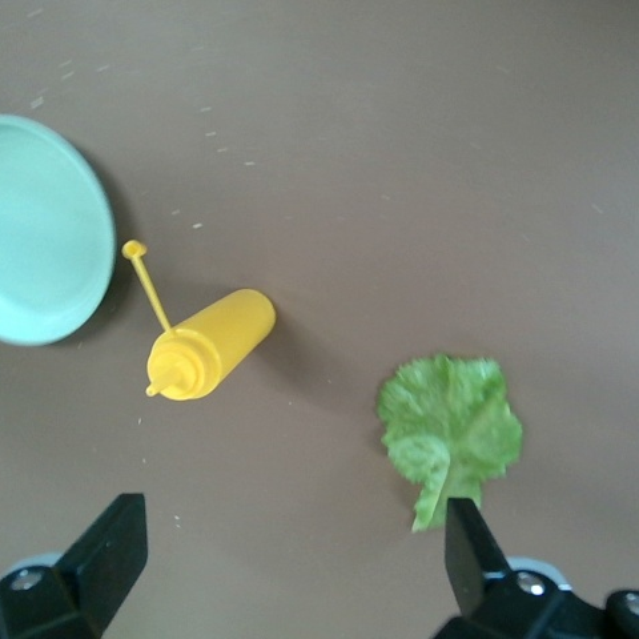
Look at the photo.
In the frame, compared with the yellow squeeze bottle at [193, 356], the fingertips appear lower.
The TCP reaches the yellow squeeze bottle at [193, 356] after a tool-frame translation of 7.2 centimetres to the left, 2.2 centimetres up and 14.9 centimetres forward.
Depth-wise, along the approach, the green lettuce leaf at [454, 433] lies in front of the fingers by 26.6 centimetres.
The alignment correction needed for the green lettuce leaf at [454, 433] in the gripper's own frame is 11.5 centimetres to the right and 6.6 centimetres down.
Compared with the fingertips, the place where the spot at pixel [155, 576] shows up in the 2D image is lower.
